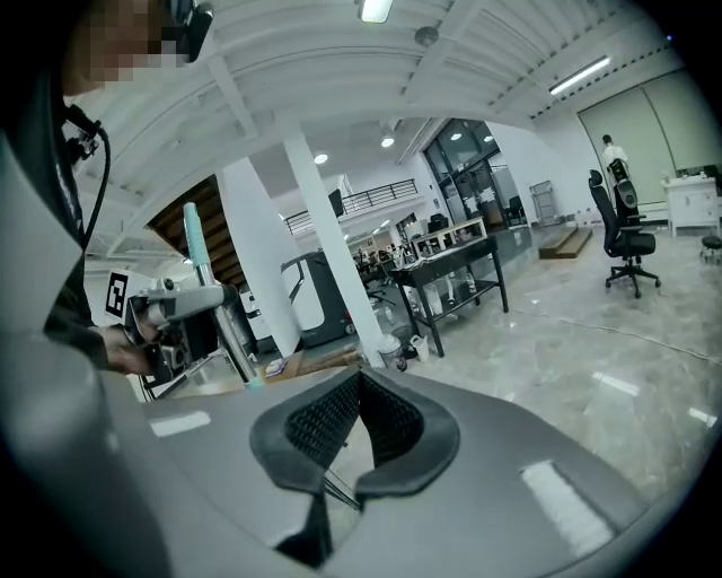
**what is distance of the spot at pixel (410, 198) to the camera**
roughly 7.2 meters

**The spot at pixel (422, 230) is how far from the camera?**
roughly 7.4 meters

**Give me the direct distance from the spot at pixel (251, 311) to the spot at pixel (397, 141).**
roughly 7.7 meters

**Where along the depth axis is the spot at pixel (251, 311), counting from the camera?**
roughly 2.2 meters

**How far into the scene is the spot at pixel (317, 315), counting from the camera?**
roughly 1.9 meters

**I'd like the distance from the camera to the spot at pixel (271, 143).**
roughly 1.4 meters

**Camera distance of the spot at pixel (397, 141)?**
roughly 5.7 meters

